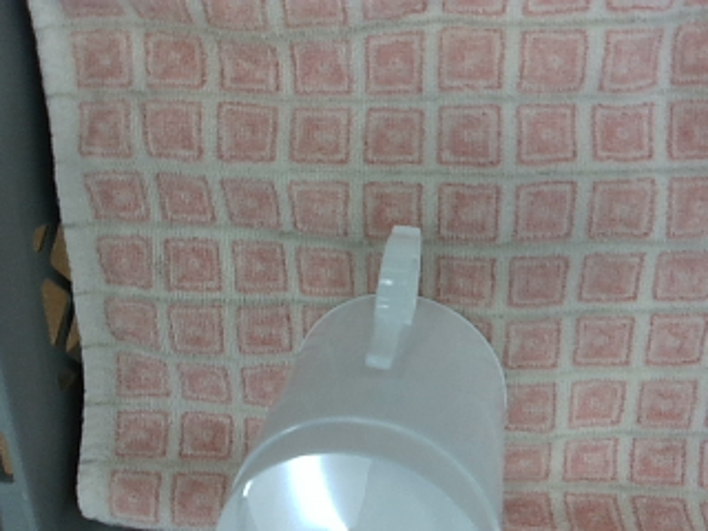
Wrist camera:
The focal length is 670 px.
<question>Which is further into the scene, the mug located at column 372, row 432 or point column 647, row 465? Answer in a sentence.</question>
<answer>Point column 647, row 465 sits farther back.</answer>
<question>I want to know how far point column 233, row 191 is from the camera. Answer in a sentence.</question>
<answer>Point column 233, row 191 sits about 0.210 m away.</answer>
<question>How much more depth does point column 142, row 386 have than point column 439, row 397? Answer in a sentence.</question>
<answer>That's about 0.067 m.</answer>
